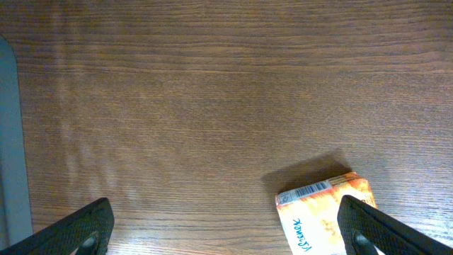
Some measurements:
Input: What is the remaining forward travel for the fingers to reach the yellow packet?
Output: About 0.071 meters
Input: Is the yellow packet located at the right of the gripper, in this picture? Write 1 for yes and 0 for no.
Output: 1
